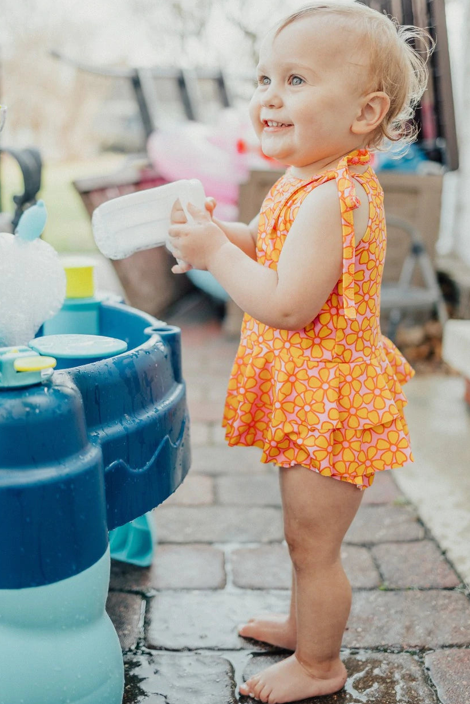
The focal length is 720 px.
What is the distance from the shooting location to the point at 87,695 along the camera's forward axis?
0.94 m

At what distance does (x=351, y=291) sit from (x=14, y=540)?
23.2 inches

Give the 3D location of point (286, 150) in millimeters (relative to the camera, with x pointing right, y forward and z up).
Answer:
(80, 1125, 317)

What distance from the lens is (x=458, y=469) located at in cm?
223

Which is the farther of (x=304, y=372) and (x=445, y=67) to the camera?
(x=445, y=67)

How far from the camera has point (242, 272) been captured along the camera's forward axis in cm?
111

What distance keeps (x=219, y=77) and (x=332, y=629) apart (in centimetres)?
504

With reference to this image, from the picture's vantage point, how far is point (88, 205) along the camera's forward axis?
3.62 metres

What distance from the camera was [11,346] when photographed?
1190 millimetres

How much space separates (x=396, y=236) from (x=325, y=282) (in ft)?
9.11

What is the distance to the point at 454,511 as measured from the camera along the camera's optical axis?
6.48ft

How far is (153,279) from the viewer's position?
13.0ft

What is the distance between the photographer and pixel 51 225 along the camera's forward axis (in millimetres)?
7566

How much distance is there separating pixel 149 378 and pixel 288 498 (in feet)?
1.08

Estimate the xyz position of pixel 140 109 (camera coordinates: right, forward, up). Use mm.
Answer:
(-665, 5001, 1704)

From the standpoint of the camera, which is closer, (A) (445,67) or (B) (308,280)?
(B) (308,280)

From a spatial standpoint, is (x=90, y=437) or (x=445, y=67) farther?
(x=445, y=67)

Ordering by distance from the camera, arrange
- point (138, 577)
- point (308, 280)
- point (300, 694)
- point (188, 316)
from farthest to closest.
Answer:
point (188, 316) → point (138, 577) → point (300, 694) → point (308, 280)

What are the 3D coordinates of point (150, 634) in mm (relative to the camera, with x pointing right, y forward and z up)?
(-169, 1464, -564)

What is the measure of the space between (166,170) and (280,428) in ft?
10.6

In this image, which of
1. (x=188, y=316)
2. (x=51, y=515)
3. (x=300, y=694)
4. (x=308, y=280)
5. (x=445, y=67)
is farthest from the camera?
(x=188, y=316)

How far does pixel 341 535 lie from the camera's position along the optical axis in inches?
48.6

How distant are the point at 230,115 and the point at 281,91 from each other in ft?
11.2
